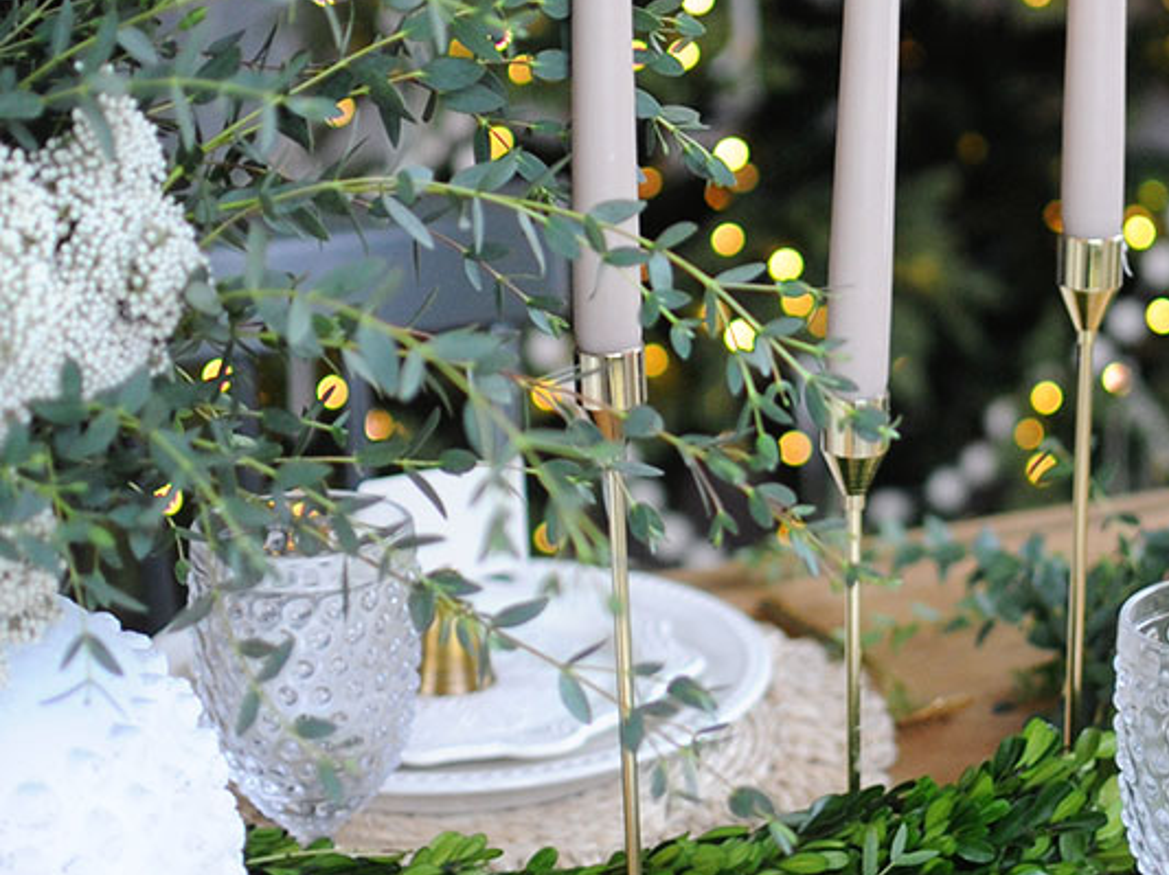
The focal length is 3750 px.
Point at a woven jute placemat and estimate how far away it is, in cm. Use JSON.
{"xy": [681, 786], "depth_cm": 159.7}
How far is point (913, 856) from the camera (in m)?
1.380
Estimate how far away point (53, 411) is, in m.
1.132
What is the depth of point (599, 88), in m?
1.306
